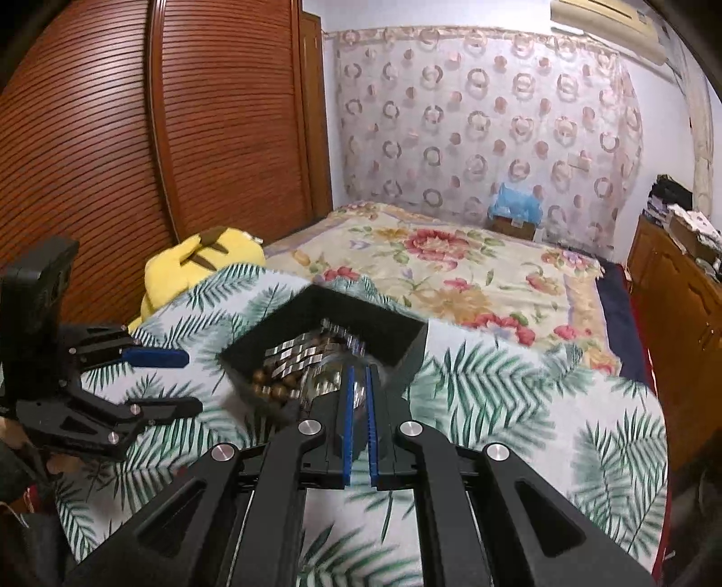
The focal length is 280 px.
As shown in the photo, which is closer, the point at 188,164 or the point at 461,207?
the point at 188,164

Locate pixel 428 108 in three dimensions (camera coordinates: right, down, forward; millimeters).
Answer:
(483, -1383, 1566)

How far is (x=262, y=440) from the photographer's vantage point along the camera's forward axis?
0.202 m

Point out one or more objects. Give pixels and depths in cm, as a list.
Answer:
- wooden sliding wardrobe [158, 136]: 57.3 cm
- floral bedspread [451, 271]: 94.4 cm
- box [397, 334]: 24.1 cm

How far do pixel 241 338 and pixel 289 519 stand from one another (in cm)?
19.7

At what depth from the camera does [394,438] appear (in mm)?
77

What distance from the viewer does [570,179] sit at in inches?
52.12

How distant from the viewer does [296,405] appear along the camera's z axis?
21.8 centimetres

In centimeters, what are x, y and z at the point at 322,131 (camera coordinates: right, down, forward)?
(-28.9, -134.6, 185.5)

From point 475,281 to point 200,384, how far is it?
861mm

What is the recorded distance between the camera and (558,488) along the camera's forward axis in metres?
0.137

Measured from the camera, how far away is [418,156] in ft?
5.961

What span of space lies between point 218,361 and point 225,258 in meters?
0.555

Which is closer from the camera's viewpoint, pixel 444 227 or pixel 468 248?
pixel 468 248

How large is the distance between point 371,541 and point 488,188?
81.02 inches

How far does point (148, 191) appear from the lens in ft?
2.132

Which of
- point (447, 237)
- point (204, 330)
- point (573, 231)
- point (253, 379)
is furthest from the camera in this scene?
point (573, 231)

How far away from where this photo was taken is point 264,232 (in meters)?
1.144
